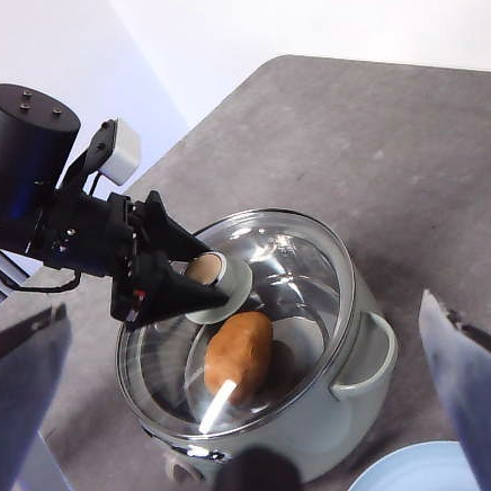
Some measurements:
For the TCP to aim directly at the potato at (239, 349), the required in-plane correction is 0.9 centimetres left and 21.3 centimetres down.
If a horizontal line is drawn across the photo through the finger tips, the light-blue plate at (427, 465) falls below it.
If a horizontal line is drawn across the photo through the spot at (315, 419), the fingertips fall above it.
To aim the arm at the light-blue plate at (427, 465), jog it 14.8 centimetres right and 27.2 centimetres down.
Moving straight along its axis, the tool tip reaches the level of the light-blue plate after 20.5 centimetres.
